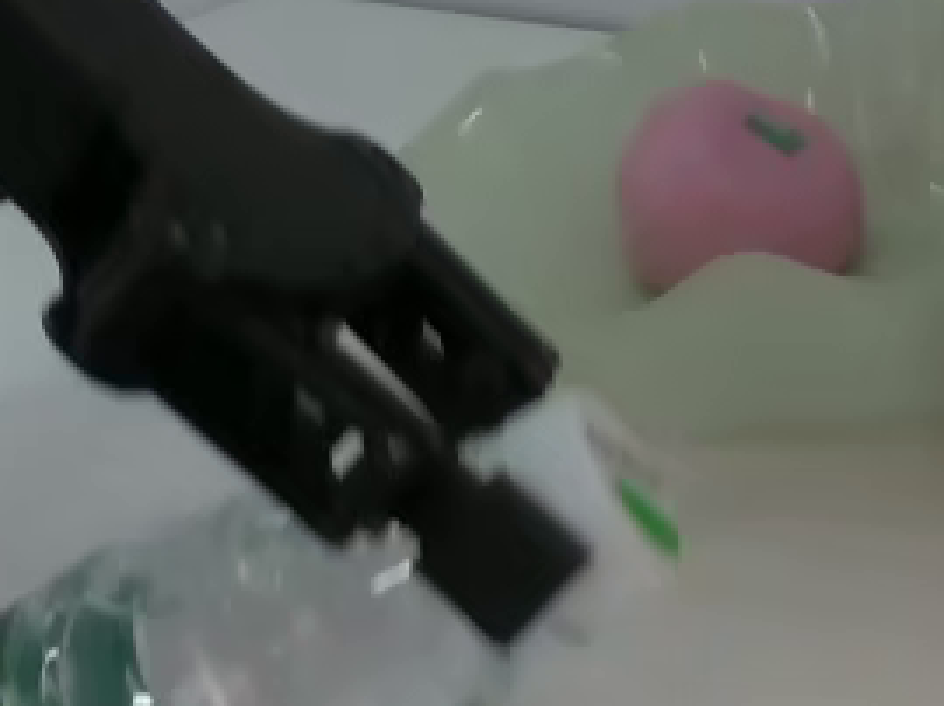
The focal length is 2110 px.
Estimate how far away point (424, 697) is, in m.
0.31
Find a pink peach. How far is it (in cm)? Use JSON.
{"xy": [739, 190], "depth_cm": 54.3}
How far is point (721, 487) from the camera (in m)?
0.48
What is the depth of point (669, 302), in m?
0.46
